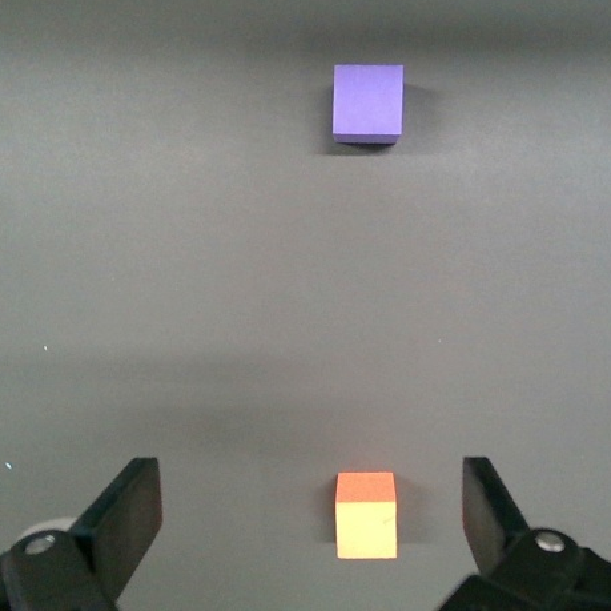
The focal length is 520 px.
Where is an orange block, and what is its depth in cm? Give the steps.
Location: (365, 501)
Endpoints: (366, 473), (366, 558)
Span in pixels = 558 - 473 = 85 px
Physical span ~ 8.3 cm
Distance = focal length * physical span / span in pixels = 520 * 8.3 / 85 = 50.8 cm
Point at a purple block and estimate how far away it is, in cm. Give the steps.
Location: (368, 91)
Endpoints: (333, 104), (402, 104)
Span in pixels = 402 - 333 = 69 px
Physical span ~ 6.1 cm
Distance = focal length * physical span / span in pixels = 520 * 6.1 / 69 = 46.0 cm
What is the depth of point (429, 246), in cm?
52.7
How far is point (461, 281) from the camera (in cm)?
53.1
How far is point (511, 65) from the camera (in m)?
0.497
